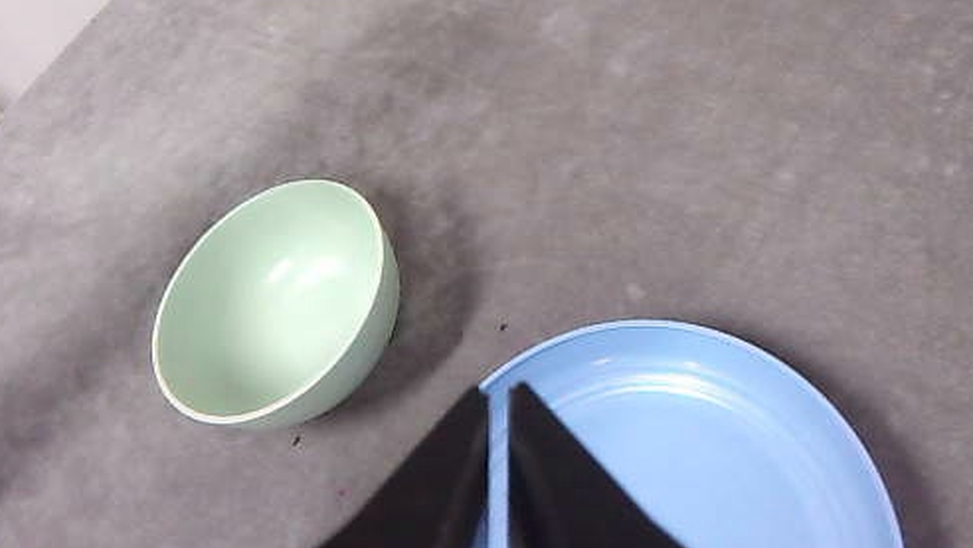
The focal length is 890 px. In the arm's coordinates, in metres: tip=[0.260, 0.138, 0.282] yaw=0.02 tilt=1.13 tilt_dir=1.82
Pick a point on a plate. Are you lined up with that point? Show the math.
Plate: at (716, 501)
Spot straight below the gripper: below the image
Gap right in the image ≈ -0.020 m
Gap up in the image ≈ 0.082 m
Image right, in the arm's axes = (cos(yaw), sin(yaw)) = (cos(0.02), sin(0.02)) = (1.000, 0.020)
Image up, in the arm's axes = (-sin(yaw), cos(yaw)) = (-0.020, 1.000)
Move = gap right × image right + gap up × image up = -0.020 × (1.000, 0.020) + 0.082 × (-0.020, 1.000) = (-0.022, 0.082) m
New position = tip + move = (0.260, 0.138) + (-0.022, 0.082) = (0.238, 0.220) m
Distance to move = √((-0.022)² + 0.082²) = 0.085 m
Lined up (within 0.02 m)? 0.085 ≥ 0.02, so no
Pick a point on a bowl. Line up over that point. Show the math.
Bowl: at (273, 303)
Spot straight below the gripper: below the image
Gap right in the image ≈ -0.248 m
Gap up in the image ≈ 0.227 m
Image right, in the arm's axes = (cos(yaw), sin(yaw)) = (cos(0.02), sin(0.02)) = (1.000, 0.020)
Image up, in the arm's axes = (-sin(yaw), cos(yaw)) = (-0.020, 1.000)
Move = gap right × image right + gap up × image up = -0.248 × (1.000, 0.020) + 0.227 × (-0.020, 1.000) = (-0.253, 0.222) m
New position = tip + move = (0.260, 0.138) + (-0.253, 0.222) = (0.007, 0.360) m
Distance to move = √((-0.253)² + 0.222²) = 0.337 m
Lined up already (within 0.02 m)? 0.337 ≥ 0.02, so no
